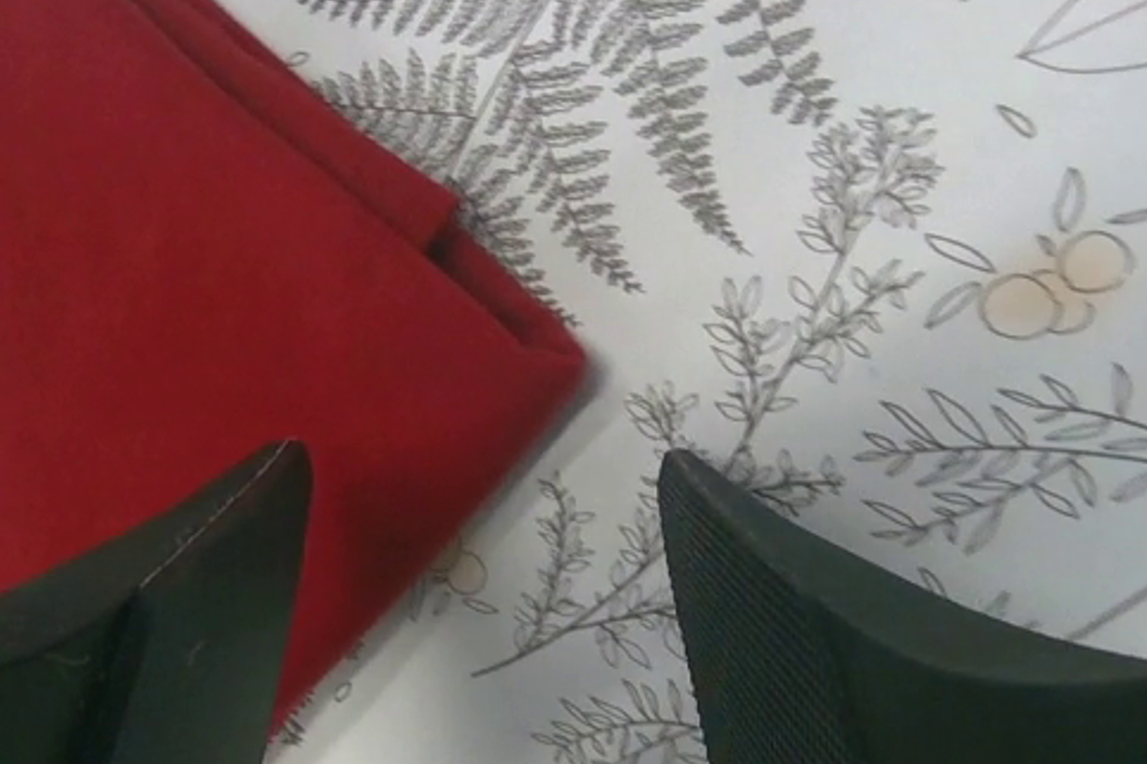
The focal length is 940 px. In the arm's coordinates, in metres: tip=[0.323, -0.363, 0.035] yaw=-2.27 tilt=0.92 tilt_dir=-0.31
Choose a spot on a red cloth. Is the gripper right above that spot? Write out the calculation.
Red cloth: at (72, 255)
Going straight down, the gripper lands at: (501, 458)
Error right in the image ≈ -0.091 m
Error up in the image ≈ 0.036 m
Image right, in the arm's axes = (cos(yaw), sin(yaw)) = (cos(-2.27), sin(-2.27)) = (-0.644, -0.765)
Image up, in the arm's axes = (-sin(yaw), cos(yaw)) = (0.765, -0.644)
Move = error right × image right + error up × image up = -0.091 × (-0.644, -0.765) + 0.036 × (0.765, -0.644) = (0.086, 0.046) m
Goal = tip + move = (0.323, -0.363) + (0.086, 0.046) = (0.409, -0.317) m
Length of the move = √(0.086² + 0.046²) = 0.098 m
Lined up (within 0.02 m)? 0.098 ≥ 0.02, so no
